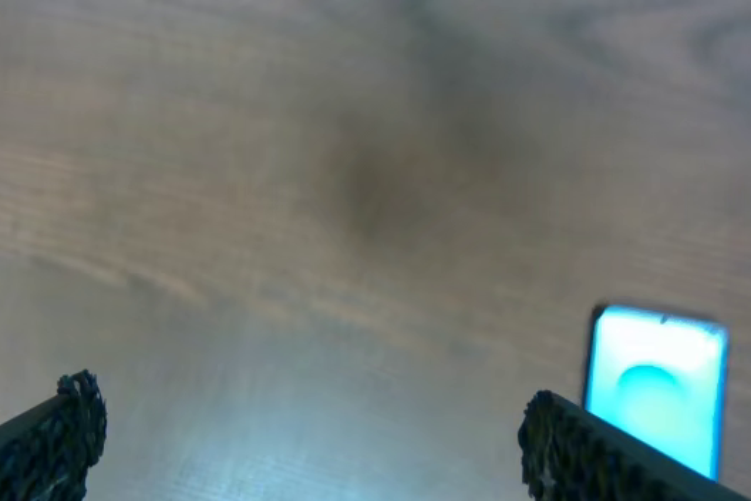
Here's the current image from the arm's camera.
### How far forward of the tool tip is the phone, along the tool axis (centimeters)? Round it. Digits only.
14

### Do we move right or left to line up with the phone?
right

